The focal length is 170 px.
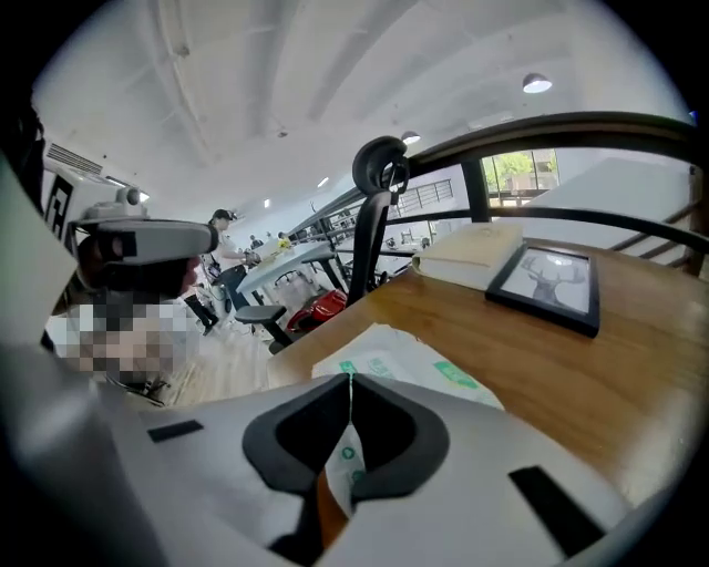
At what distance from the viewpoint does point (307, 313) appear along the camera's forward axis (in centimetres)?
91.9

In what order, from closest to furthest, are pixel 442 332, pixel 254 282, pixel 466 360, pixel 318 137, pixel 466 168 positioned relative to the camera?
pixel 466 360 < pixel 442 332 < pixel 466 168 < pixel 254 282 < pixel 318 137

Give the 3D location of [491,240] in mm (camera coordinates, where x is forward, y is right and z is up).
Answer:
(248, 247, 88)

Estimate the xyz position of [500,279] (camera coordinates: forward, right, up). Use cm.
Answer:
(20.5, 21.8, 1.5)

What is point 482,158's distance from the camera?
33.0 cm

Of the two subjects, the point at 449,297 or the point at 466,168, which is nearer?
the point at 449,297

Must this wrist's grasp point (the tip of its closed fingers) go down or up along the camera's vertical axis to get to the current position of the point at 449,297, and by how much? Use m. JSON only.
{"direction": "up", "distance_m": 0.041}

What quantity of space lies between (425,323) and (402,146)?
47.3 centimetres

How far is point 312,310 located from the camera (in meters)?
0.86

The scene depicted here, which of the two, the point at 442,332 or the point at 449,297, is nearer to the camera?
the point at 442,332

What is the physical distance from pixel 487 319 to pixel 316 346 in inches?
9.73

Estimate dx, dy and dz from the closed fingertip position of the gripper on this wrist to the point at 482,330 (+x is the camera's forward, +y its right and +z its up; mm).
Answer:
(61, 158, 5)

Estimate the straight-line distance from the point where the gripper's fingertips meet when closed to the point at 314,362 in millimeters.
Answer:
140

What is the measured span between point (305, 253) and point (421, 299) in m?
1.12

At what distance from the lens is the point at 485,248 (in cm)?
23.3

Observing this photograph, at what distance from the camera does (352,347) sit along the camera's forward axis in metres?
0.18

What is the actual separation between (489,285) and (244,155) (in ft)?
16.16

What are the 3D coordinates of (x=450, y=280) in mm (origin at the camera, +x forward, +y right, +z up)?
(271, 168, 16)

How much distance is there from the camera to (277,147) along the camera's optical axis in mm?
3119

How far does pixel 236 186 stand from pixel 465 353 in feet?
16.26

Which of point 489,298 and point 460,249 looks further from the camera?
point 460,249

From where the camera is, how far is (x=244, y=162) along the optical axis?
2956mm

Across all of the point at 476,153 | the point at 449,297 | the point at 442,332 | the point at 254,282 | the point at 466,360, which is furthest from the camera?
the point at 254,282

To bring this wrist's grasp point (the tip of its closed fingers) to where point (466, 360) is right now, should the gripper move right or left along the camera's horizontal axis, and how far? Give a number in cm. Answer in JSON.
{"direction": "right", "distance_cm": 12.3}

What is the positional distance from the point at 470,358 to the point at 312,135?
16.819 ft

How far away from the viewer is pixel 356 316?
290mm

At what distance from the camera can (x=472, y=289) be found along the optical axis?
233mm
